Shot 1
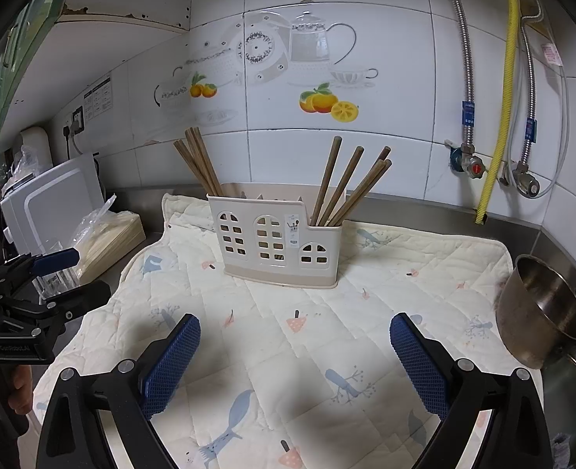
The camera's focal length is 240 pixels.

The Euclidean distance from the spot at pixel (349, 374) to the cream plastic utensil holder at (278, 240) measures 0.20 meters.
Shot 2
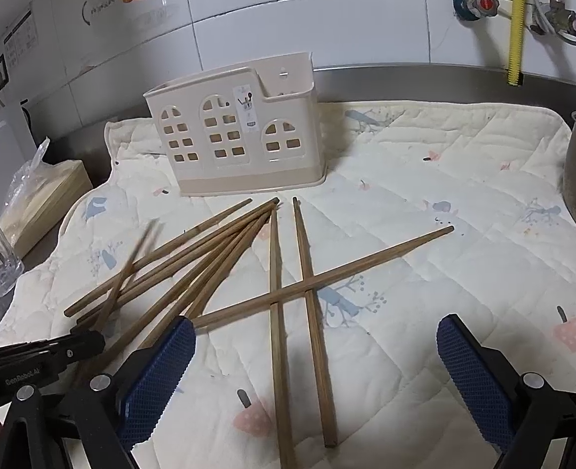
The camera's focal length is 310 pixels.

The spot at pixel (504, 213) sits 0.24 meters from the camera.
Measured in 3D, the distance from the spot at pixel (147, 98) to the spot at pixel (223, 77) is 0.10 meters.
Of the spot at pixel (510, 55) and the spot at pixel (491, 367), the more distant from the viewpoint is the spot at pixel (510, 55).
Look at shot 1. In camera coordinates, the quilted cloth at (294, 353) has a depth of 0.26 meters.
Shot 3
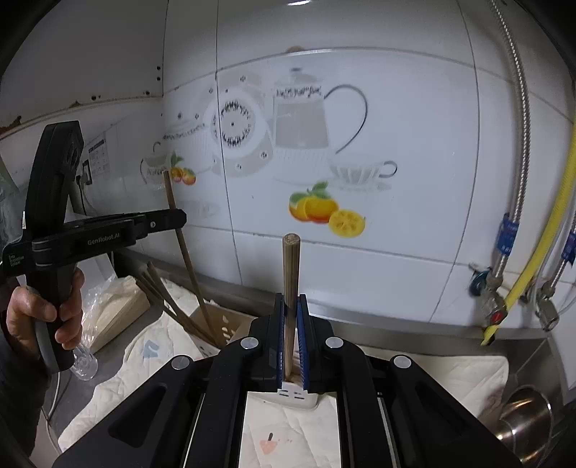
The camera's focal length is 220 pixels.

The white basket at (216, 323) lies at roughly 0.32 meters from the camera.
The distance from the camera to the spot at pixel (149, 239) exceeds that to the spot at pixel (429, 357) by 0.20 meters.
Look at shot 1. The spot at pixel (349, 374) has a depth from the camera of 0.23 meters.
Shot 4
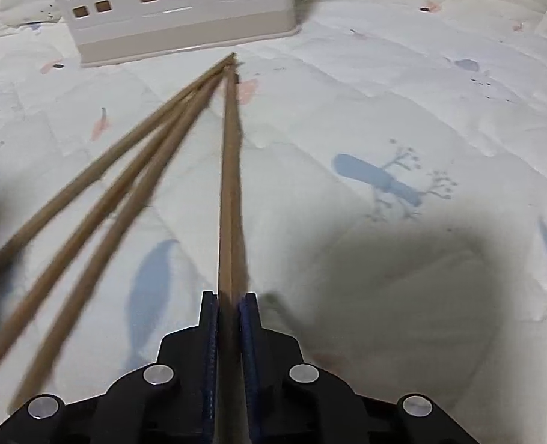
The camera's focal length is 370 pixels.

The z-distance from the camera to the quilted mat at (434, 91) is 0.21 meters.
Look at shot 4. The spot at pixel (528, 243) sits 0.14 meters from the camera.
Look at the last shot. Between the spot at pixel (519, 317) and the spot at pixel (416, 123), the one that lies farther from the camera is the spot at pixel (416, 123).
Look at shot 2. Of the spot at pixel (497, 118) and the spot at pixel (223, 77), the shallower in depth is the spot at pixel (223, 77).
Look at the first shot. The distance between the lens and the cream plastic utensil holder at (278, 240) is 0.33 meters.
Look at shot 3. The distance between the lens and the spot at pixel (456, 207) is 0.20 meters.
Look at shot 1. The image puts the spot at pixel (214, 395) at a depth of 0.21 meters.
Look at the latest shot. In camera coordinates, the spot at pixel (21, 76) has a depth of 0.28 meters.
